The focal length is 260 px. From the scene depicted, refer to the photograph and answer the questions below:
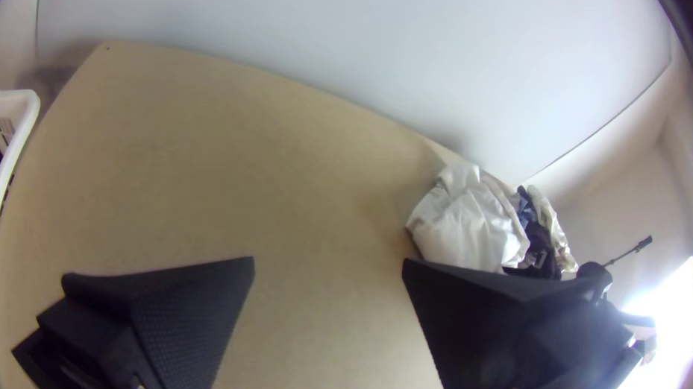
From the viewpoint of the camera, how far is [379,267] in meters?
0.314

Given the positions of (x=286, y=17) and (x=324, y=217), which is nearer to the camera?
(x=324, y=217)

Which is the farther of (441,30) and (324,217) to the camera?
(441,30)

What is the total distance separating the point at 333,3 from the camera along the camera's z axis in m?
0.365

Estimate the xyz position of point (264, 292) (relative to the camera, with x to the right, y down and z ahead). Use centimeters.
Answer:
(-7.7, 9.3, 22.3)

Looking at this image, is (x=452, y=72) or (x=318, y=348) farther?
(x=452, y=72)

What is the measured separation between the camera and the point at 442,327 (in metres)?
0.075

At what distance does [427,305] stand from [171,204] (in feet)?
0.769

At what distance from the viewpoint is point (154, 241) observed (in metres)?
0.182

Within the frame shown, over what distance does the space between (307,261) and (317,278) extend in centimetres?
2.0

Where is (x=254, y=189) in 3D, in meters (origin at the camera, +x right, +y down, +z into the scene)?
(-0.101, -0.006, 0.268)

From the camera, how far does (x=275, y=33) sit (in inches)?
15.86

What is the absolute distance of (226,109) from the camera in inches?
11.65

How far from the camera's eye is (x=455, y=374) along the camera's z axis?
0.208 feet

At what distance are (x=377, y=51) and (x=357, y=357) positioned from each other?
0.526m

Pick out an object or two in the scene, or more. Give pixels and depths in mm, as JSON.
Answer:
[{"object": "bunched t-shirt", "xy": [468, 225], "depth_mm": 344}]

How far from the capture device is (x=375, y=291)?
11.52 inches

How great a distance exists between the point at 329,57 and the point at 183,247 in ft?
1.462
